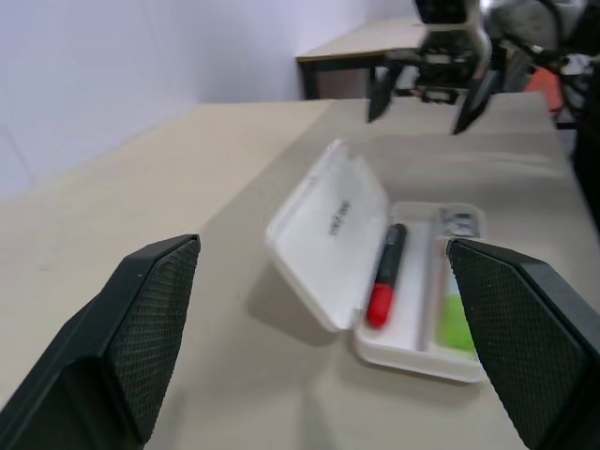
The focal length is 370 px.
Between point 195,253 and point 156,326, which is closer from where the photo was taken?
point 156,326

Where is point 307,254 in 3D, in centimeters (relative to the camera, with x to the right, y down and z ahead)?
(0.6, 1.8, 24.1)

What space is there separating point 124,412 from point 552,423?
0.242 feet

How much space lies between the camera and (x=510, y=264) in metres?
0.076

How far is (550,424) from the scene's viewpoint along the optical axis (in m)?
0.063

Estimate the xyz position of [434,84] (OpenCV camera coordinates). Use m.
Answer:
(0.132, -0.138, 0.357)

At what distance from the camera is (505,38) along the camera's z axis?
0.347 meters

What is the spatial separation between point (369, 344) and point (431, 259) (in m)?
0.111

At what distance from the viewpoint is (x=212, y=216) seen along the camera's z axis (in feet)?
1.479

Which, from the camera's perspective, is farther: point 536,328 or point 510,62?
point 510,62

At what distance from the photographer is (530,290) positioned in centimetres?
6.9

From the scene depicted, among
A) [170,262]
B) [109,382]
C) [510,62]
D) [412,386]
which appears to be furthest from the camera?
[510,62]

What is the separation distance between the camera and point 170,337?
8.0 cm

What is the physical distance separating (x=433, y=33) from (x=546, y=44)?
0.110 metres

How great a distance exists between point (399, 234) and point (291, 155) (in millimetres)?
299

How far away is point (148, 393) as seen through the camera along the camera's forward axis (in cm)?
6.9

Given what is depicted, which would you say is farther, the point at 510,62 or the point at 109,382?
the point at 510,62

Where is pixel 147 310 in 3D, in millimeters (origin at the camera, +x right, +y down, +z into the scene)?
(-28, 16, 69)

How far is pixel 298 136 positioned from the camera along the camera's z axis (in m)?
0.660

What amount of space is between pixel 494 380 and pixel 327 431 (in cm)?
15.3

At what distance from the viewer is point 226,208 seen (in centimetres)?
46.2

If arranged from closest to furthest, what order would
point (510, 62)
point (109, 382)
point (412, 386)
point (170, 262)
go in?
point (109, 382)
point (170, 262)
point (412, 386)
point (510, 62)

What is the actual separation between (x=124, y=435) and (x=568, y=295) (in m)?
0.084
